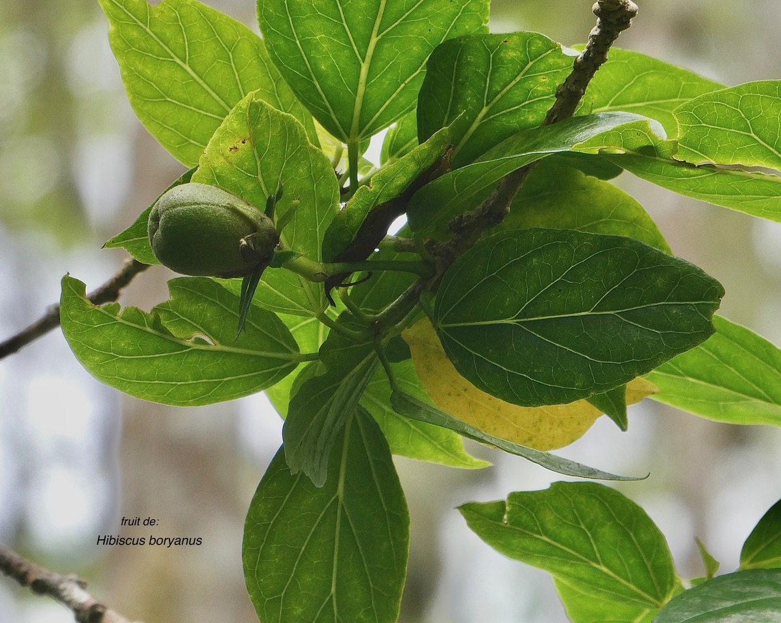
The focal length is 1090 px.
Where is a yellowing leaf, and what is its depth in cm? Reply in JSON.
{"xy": [496, 410], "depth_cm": 27.5}
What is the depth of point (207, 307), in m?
0.271
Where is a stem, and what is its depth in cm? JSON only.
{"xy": [354, 266], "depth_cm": 23.9}
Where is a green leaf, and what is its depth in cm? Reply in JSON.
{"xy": [568, 314], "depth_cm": 22.8}
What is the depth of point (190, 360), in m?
0.273
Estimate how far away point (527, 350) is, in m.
0.232
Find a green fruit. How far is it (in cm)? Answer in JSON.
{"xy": [210, 232], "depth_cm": 21.3}
